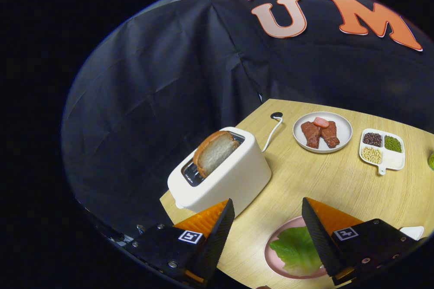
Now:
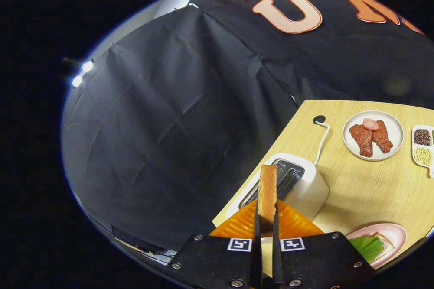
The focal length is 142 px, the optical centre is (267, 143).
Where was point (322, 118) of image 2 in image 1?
[279, 115]
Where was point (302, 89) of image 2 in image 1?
[271, 90]
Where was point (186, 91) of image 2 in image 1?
[166, 71]
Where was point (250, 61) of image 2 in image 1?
[230, 56]
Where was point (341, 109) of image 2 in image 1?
[299, 109]
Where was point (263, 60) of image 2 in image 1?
[242, 57]
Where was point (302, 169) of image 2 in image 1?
[243, 139]
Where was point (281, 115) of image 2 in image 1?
[244, 110]
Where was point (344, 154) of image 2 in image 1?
[292, 145]
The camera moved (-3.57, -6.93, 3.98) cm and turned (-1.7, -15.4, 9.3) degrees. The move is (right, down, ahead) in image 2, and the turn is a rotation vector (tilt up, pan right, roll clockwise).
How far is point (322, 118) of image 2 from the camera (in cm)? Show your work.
Match in image 1: (279, 115)
Lens distortion: too large to triangulate
Estimated depth ≈ 55.6 cm
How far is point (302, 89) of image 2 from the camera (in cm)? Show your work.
Match in image 1: (271, 90)
Lens distortion: too large to triangulate
Estimated depth ≈ 93.6 cm
